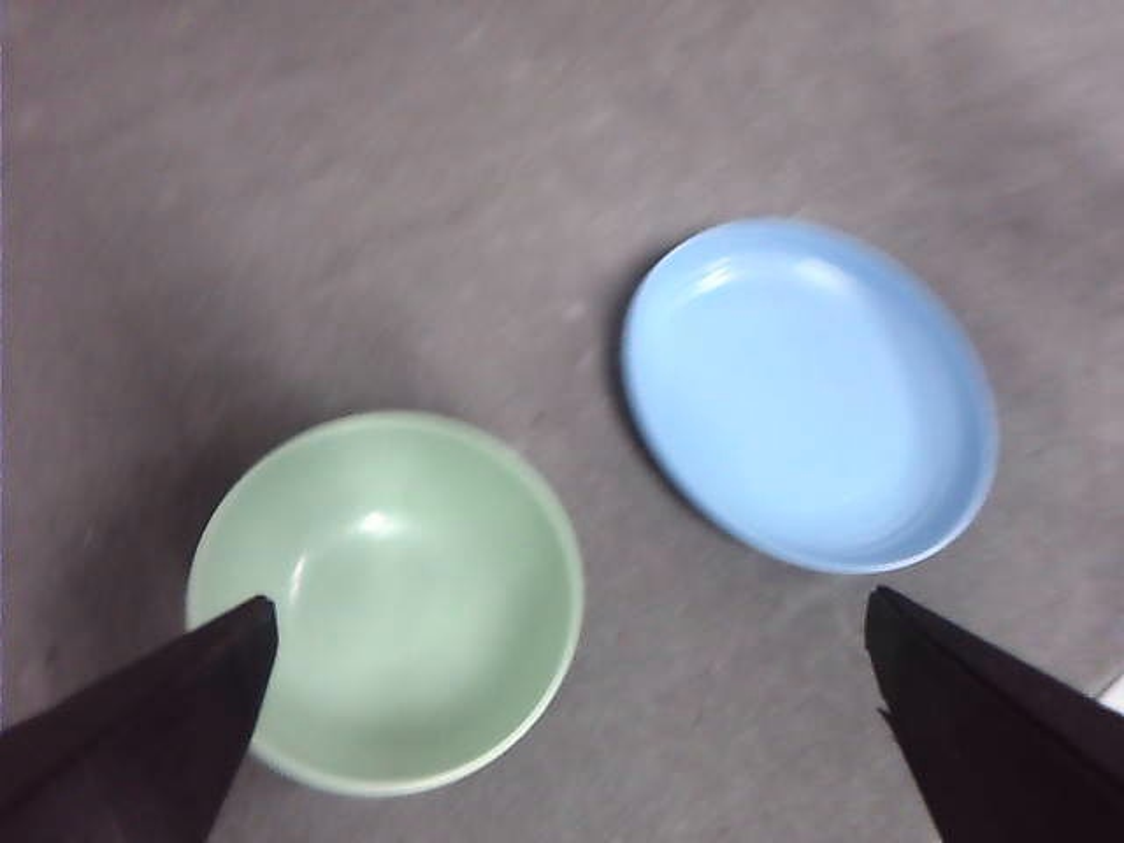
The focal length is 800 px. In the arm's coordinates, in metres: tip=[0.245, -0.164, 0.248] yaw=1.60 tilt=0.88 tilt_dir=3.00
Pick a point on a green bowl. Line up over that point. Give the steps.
Green bowl: pixel (411, 552)
Where the gripper would land: (476, 758)
Gap right in the image ≈ -0.030 m
Gap up in the image ≈ 0.089 m
Image right, in the arm's axes = (cos(yaw), sin(yaw)) = (cos(1.60), sin(1.60)) = (-0.029, 1.000)
Image up, in the arm's axes = (-sin(yaw), cos(yaw)) = (-1.000, -0.029)
Move = gap right · image right + gap up · image up = -0.030 · (-0.029, 1.000) + 0.089 · (-1.000, -0.029) = (-0.088, -0.033) m
Goal = tip + move = (0.245, -0.164) + (-0.088, -0.033) = (0.157, -0.197) m
Length of the move = √((-0.088)² + (-0.033)²) = 0.094 m
Lined up before the move (within 0.02 m)? 0.094 ≥ 0.02, so no
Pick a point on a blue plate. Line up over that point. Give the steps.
Blue plate: pixel (810, 394)
Where the gripper would land: (476, 758)
Gap right in the image ≈ 0.172 m
Gap up in the image ≈ 0.189 m
Image right, in the arm's axes = (cos(yaw), sin(yaw)) = (cos(1.60), sin(1.60)) = (-0.029, 1.000)
Image up, in the arm's axes = (-sin(yaw), cos(yaw)) = (-1.000, -0.029)
Move = gap right · image right + gap up · image up = 0.172 · (-0.029, 1.000) + 0.189 · (-1.000, -0.029) = (-0.194, 0.167) m
Goal = tip + move = (0.245, -0.164) + (-0.194, 0.167) = (0.051, 0.003) m
Length of the move = √((-0.194)² + 0.167²) = 0.256 m
Lined up before the move (within 0.02 m)? 0.256 ≥ 0.02, so no
